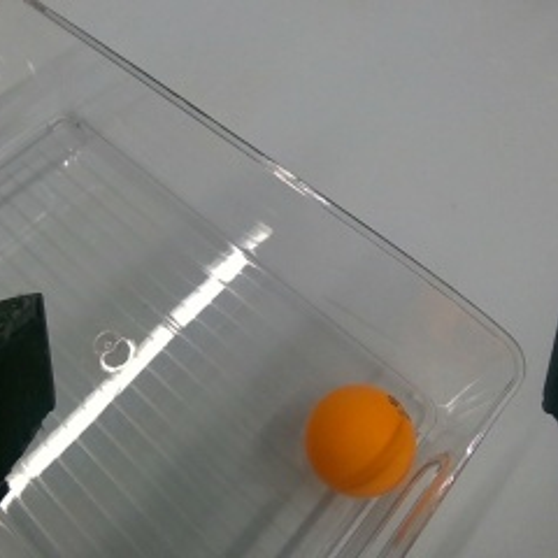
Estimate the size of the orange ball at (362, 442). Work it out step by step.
True span: about 3.7 cm
Endpoints: (321, 401), (400, 480)
Span in the image = sqrt((400 - 321)^2 + (480 - 401)^2) = 112 px
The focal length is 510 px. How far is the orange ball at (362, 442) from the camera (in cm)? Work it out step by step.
Depth = focal length * true span / span in the image = 510 * 3.7 / 112 = 16.8 cm
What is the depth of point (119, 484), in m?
0.209
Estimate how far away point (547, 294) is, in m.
0.244
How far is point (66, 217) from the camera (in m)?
0.263
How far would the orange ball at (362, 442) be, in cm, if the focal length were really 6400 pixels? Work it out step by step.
Depth = focal length * true span / span in the image = 6400 * 3.7 / 112 = 211.4 cm
